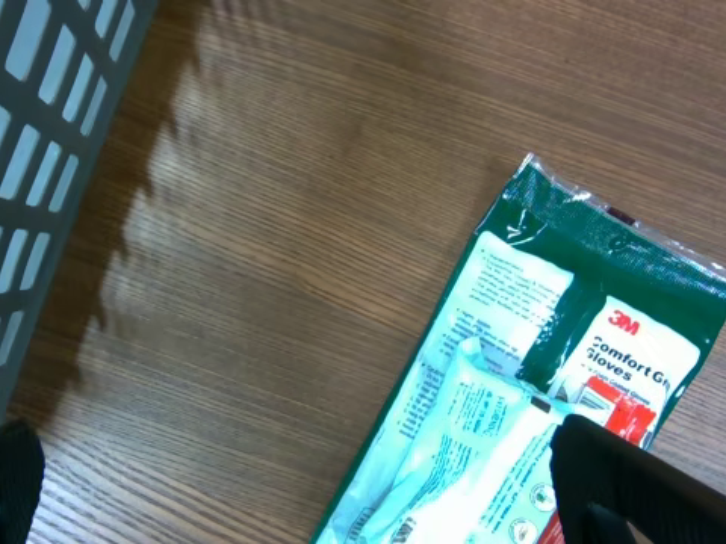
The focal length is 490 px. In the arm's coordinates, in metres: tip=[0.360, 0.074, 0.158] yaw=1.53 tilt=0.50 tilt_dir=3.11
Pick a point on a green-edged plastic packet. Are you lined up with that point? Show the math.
Green-edged plastic packet: at (584, 307)
Going straight down, the gripper lands at: (297, 349)
Gap right in the image ≈ 0.149 m
Gap up in the image ≈ 0.024 m
Image right, in the arm's axes = (cos(yaw), sin(yaw)) = (cos(1.53), sin(1.53)) = (0.041, 0.999)
Image up, in the arm's axes = (-sin(yaw), cos(yaw)) = (-0.999, 0.041)
Move = gap right × image right + gap up × image up = 0.149 × (0.041, 0.999) + 0.024 × (-0.999, 0.041) = (-0.018, 0.150) m
Goal = tip + move = (0.360, 0.074) + (-0.018, 0.150) = (0.342, 0.224) m
Length of the move = √((-0.018)² + 0.150²) = 0.151 m
Lined up (within 0.02 m)? 0.151 ≥ 0.02, so no
